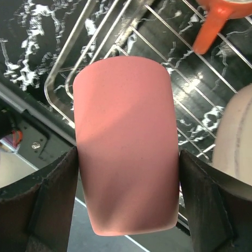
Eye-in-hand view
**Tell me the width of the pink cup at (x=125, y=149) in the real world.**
0.064 metres

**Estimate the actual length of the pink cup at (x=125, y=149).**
0.105 metres

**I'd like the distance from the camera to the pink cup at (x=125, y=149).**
0.119 metres

